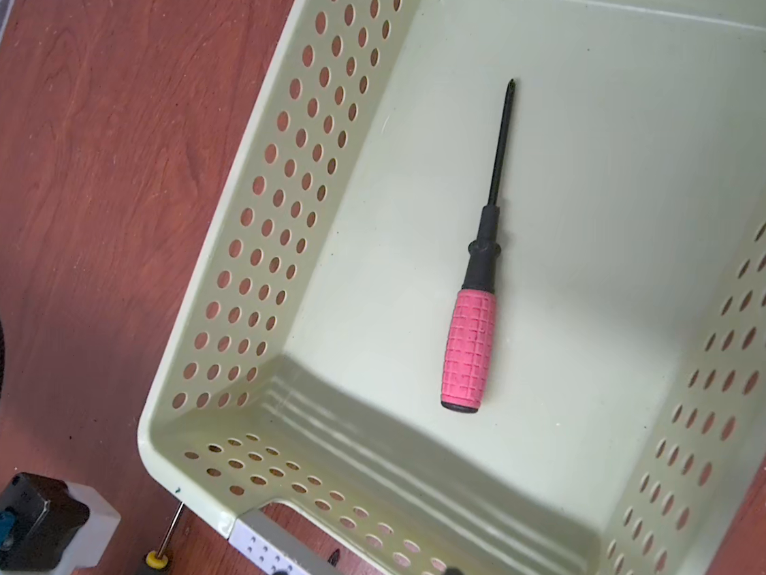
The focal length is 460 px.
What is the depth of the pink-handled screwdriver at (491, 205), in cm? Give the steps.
Actual size ≈ 16.1 cm
Opposite edges: (459, 411), (511, 80)
Apparent size = √((511 - 459)² + (411 - 80)²) = 335 px
Distance = focal length · actual size / apparent size = 460 · 16.1 / 335 = 22.1 cm
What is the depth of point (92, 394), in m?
0.340
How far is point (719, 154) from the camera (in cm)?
20.4
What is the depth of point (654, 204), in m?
0.212
